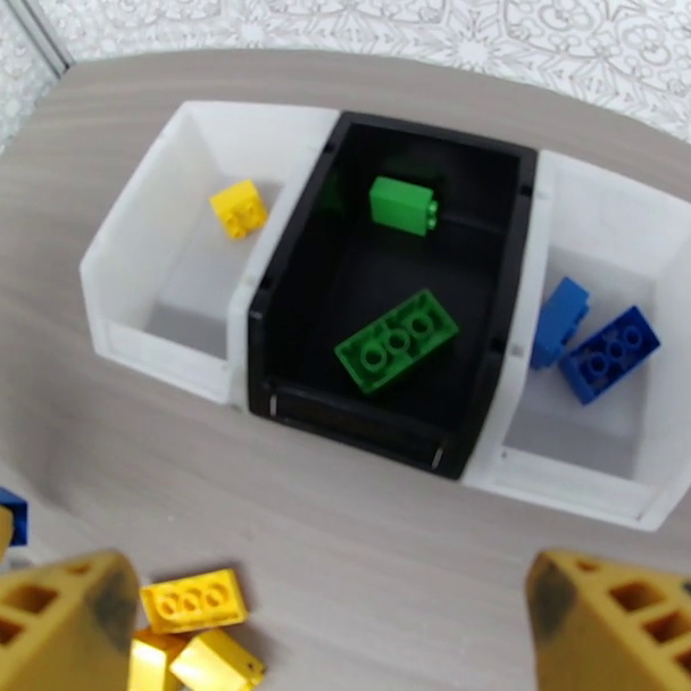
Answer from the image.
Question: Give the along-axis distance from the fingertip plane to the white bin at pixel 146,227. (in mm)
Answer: about 239 millimetres

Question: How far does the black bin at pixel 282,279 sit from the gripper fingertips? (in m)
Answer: about 0.167 metres

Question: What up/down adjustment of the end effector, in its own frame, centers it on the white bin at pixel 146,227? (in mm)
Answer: 22 millimetres up

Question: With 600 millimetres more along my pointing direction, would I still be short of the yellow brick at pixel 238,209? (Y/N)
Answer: N

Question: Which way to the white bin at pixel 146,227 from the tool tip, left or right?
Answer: left

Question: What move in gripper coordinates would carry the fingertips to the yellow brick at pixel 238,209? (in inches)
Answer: 2.8 inches to the left / 1.0 inches up / 10.3 inches forward

